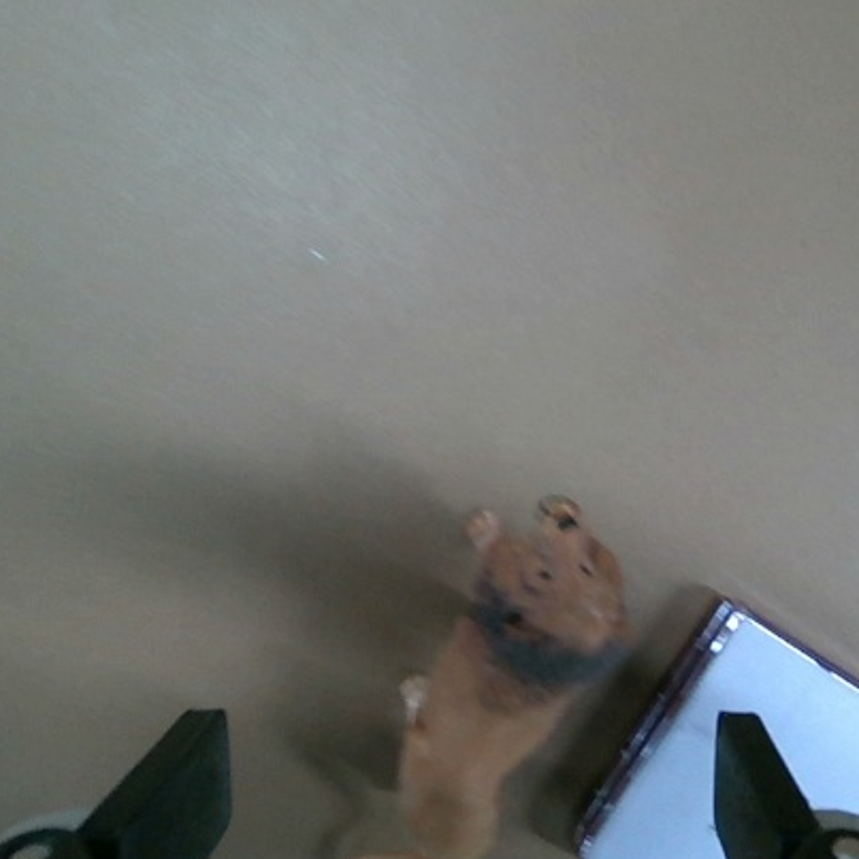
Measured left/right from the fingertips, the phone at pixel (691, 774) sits 56 millimeters to the right.
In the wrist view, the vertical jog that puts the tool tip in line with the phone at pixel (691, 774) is 42 millimeters down.
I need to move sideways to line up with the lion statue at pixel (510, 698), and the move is 7 millimeters to the right.
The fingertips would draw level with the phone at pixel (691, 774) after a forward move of 61 millimeters.
